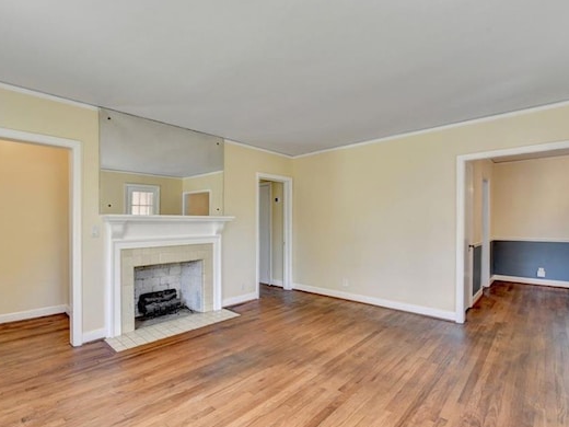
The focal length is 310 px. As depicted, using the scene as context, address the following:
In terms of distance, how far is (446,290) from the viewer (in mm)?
4040

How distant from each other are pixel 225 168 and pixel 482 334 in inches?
150

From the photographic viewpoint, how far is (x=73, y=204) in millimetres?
3030

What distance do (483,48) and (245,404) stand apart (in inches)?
119

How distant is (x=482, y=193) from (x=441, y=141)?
6.95 ft

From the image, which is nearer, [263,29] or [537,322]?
[263,29]

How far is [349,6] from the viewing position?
70.2 inches

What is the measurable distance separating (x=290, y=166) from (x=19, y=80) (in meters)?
3.93

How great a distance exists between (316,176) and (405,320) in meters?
2.62

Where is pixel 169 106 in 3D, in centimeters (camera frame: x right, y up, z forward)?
(-124, 114, 323)

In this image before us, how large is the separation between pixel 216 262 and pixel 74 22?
10.3 ft

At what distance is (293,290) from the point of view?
5.54 m

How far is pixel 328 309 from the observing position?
175 inches

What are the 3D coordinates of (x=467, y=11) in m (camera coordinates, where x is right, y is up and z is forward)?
(1.05, 1.16, 1.87)

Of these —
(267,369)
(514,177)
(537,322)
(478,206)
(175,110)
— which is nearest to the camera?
(267,369)

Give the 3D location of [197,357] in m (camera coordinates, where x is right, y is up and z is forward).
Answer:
(-0.83, -1.37, 2.82)

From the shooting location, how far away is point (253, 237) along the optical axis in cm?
492

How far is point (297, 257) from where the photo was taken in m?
5.59

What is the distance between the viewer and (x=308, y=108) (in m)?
3.35

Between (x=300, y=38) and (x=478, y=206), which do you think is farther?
(x=478, y=206)

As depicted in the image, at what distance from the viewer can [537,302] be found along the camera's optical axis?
4.91 meters

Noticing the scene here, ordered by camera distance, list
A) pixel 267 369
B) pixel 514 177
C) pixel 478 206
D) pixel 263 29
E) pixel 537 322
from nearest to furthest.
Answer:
pixel 263 29 < pixel 267 369 < pixel 537 322 < pixel 478 206 < pixel 514 177

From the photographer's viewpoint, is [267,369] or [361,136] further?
[361,136]
